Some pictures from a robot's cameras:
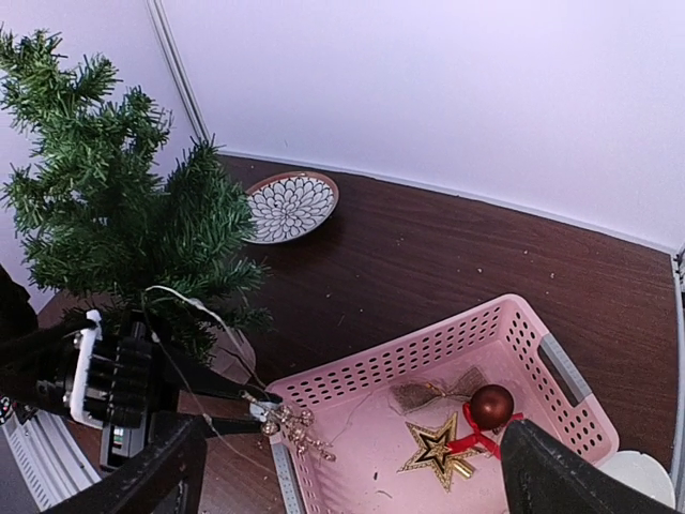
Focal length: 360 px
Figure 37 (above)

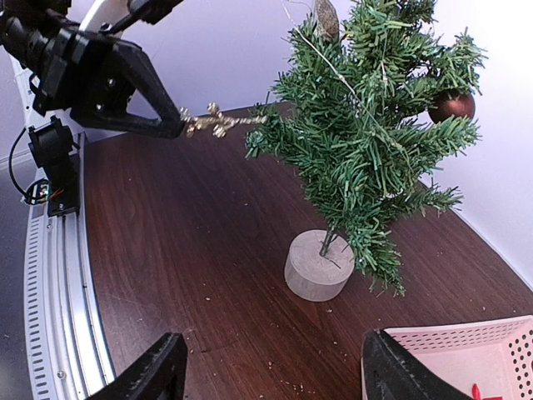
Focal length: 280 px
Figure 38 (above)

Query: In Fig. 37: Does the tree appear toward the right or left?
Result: left
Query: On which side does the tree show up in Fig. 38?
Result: right
